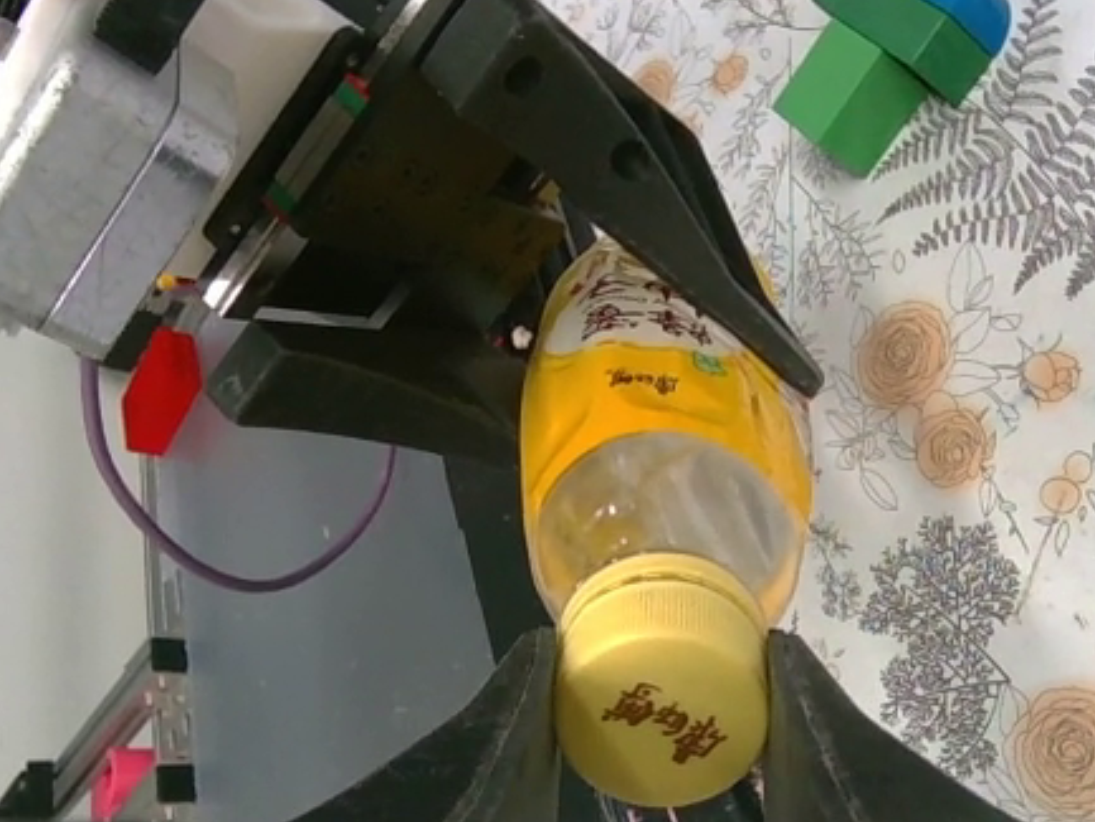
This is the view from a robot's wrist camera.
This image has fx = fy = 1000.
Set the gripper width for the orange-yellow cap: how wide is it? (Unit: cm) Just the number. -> 2.7
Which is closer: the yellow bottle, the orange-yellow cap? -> orange-yellow cap
